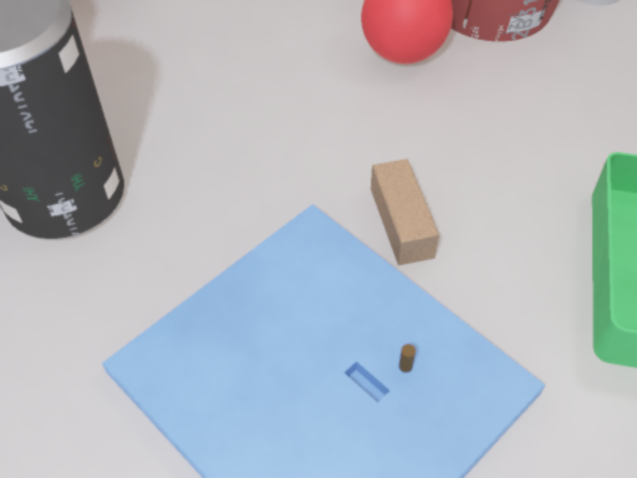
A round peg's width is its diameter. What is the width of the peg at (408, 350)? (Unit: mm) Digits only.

7

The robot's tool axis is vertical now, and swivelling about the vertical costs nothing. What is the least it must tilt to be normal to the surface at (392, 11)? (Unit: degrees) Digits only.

51

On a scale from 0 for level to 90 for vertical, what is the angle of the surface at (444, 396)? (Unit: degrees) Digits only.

0

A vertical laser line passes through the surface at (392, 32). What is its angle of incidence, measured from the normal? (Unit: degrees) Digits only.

76

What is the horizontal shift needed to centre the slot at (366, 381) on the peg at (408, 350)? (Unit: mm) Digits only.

20

